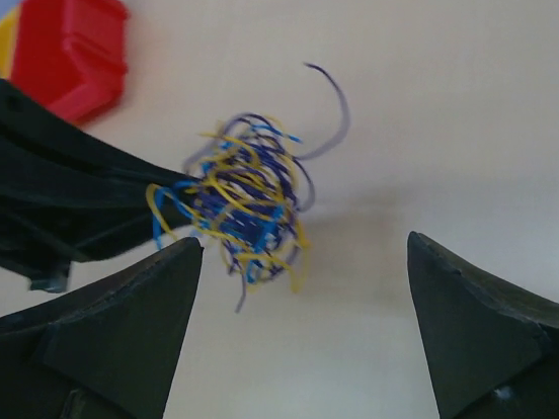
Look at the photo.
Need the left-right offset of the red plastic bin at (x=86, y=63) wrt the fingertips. left 25.7 cm
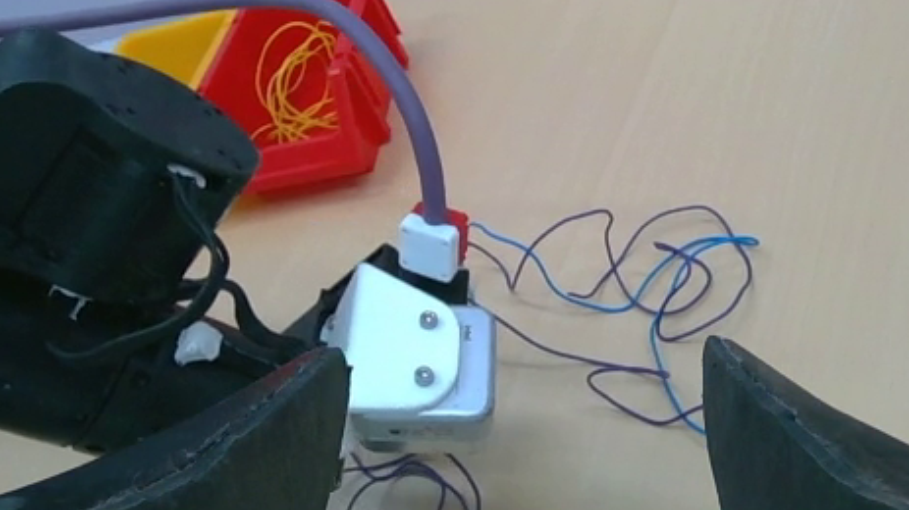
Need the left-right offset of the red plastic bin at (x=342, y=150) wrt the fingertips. left 13.3 cm
